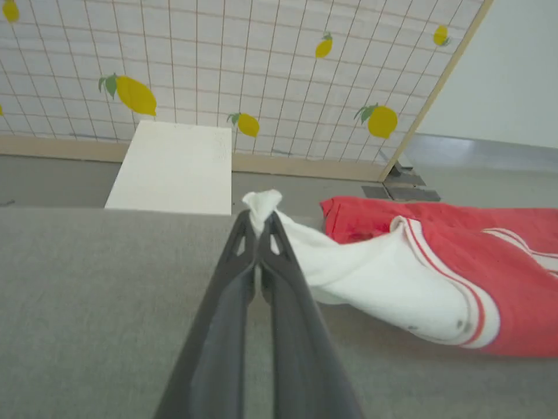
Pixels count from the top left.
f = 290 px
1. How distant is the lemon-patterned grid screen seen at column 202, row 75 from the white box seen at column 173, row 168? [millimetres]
around 210 mm
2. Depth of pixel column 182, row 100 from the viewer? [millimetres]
around 618 mm
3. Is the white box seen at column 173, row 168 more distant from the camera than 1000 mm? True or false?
false
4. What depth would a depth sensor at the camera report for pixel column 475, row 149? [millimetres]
around 1208 mm
